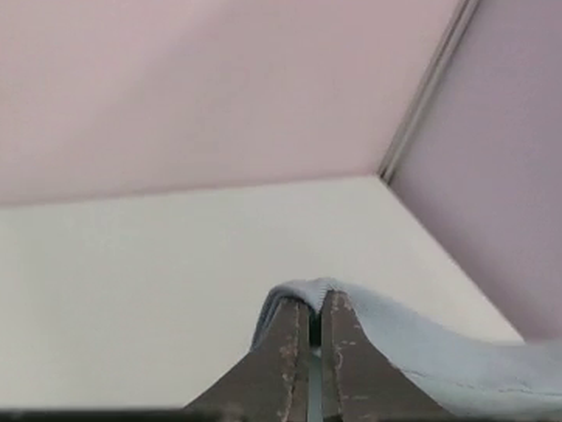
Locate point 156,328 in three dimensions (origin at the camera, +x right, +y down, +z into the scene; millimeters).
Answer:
(-160, 149, 780)

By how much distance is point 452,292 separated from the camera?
101.7cm

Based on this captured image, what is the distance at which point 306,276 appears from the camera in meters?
0.934

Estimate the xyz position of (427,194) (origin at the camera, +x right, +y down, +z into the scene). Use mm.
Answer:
(295, -35, 1208)

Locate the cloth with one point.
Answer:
[505, 359]

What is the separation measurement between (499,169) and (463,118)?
125 mm

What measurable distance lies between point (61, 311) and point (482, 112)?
77.7 cm

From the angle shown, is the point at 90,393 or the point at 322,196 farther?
the point at 322,196

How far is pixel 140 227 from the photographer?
0.911 metres

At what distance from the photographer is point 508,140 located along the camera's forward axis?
3.419 ft

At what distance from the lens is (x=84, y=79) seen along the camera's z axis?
81.9 centimetres

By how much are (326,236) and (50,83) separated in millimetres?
486

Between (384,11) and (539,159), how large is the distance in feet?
1.176

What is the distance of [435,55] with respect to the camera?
1124 millimetres

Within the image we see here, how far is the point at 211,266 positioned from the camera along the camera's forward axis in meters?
0.892

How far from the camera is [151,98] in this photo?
0.888 meters

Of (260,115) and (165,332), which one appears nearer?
(165,332)
